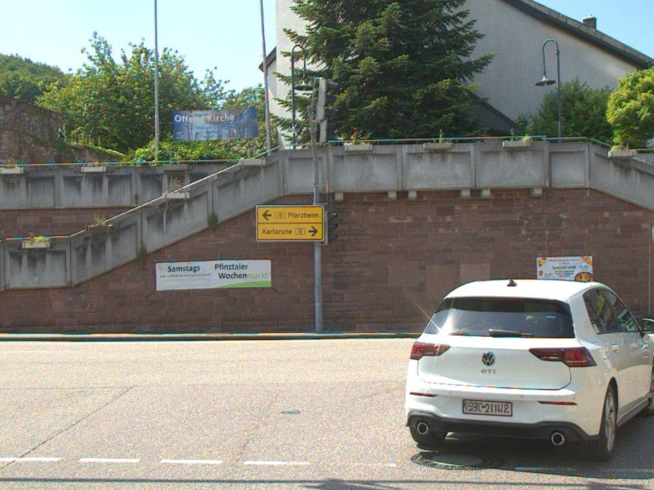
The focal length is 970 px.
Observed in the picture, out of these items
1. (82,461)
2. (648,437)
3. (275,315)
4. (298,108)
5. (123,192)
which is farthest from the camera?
(298,108)

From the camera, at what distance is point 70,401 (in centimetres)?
1178

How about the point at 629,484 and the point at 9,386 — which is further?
the point at 9,386

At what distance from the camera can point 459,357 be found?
7.88 m

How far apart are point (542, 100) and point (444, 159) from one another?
16.3m

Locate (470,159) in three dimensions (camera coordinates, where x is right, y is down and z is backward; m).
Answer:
(4.28, -2.44, -29.01)

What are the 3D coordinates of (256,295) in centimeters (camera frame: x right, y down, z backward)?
(-213, 146, -2955)

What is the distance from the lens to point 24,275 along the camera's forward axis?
2955cm

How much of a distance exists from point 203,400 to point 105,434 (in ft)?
8.05

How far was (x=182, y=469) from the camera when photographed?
768 centimetres

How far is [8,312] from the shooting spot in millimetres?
29688

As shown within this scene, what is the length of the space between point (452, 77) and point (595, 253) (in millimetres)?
10334

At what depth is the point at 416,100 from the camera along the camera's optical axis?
1354 inches

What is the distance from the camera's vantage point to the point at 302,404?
11442mm

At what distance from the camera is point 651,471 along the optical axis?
24.7 feet

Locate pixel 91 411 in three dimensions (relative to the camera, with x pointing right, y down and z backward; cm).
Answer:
(-263, 178, -1087)

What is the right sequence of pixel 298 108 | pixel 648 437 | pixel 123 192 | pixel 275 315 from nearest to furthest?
1. pixel 648 437
2. pixel 275 315
3. pixel 123 192
4. pixel 298 108

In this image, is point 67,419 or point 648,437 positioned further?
point 67,419

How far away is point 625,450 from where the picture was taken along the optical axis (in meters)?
8.42

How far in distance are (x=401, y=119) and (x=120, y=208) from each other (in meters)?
10.6

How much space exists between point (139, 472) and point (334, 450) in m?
1.72

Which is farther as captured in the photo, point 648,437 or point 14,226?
point 14,226

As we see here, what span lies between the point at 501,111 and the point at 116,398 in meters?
35.4
